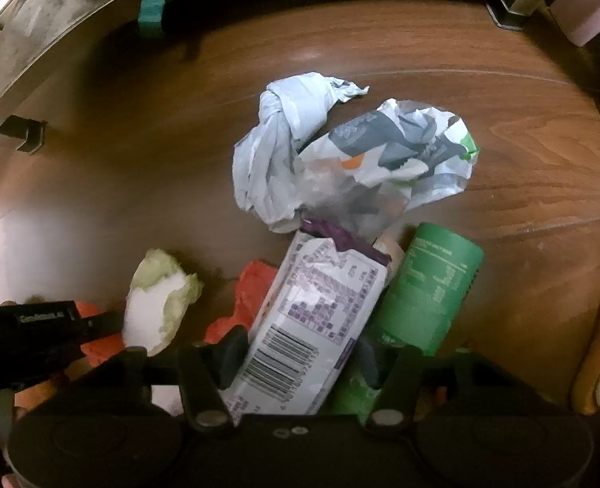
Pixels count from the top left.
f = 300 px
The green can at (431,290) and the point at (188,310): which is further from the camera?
the point at (188,310)
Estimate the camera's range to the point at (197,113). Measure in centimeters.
22.4 centimeters
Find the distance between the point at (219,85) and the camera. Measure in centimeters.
22.1 centimeters
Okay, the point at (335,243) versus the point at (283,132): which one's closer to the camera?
the point at (335,243)
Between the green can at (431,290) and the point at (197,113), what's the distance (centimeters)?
22.2 centimeters
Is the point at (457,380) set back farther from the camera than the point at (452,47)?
no
